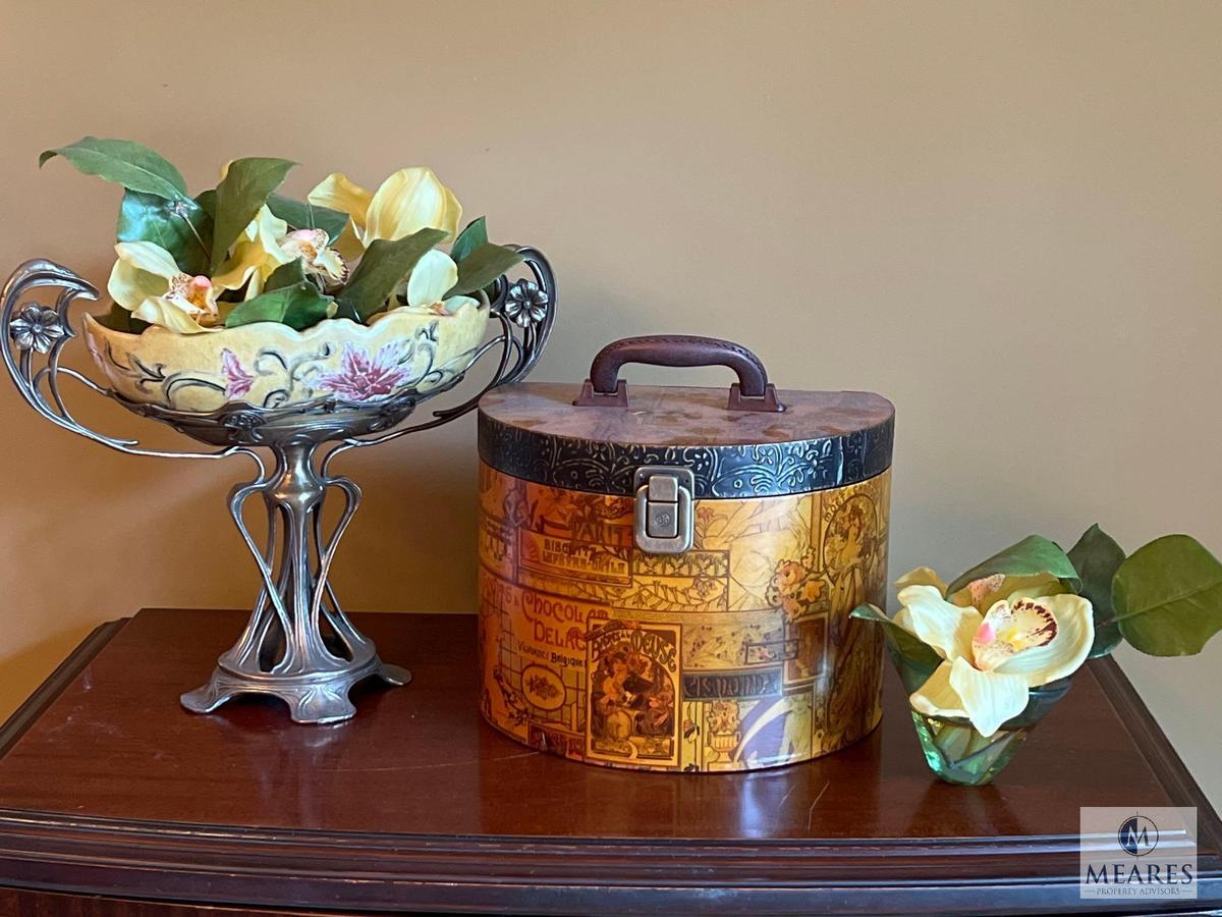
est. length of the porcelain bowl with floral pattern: 0.23 m
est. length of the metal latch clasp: 0.05 m
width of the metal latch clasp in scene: 0.03 m
